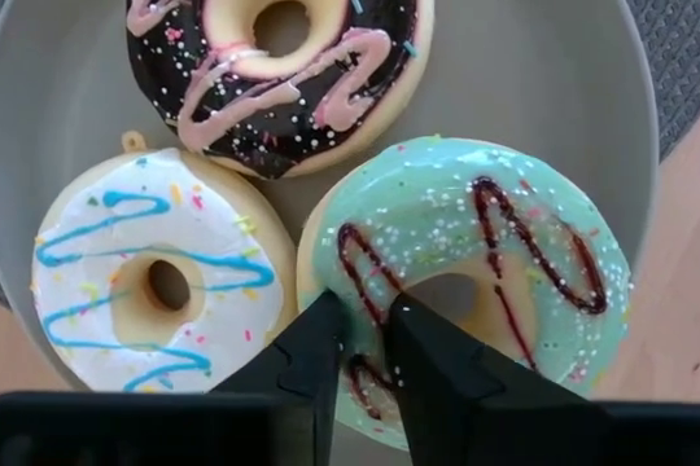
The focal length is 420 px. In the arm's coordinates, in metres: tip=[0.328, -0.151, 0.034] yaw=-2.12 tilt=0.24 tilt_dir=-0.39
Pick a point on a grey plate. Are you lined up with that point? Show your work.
Grey plate: pixel (49, 118)
Where the gripper would land: (349, 310)
Error right in the picture ≈ -0.093 m
Error up in the picture ≈ 0.054 m
Picture right, in the arm's axes = (cos(yaw), sin(yaw)) = (cos(-2.12), sin(-2.12)) = (-0.522, -0.853)
Picture up, in the arm's axes = (-sin(yaw), cos(yaw)) = (0.853, -0.522)
Move = error right · picture right + error up · picture up = -0.093 · (-0.522, -0.853) + 0.054 · (0.853, -0.522) = (0.095, 0.051) m
Target = tip + move = (0.328, -0.151) + (0.095, 0.051) = (0.423, -0.100) m
Distance to move = √(0.095² + 0.051²) = 0.108 m
Lined up (within 0.02 m)? 0.108 ≥ 0.02, so no
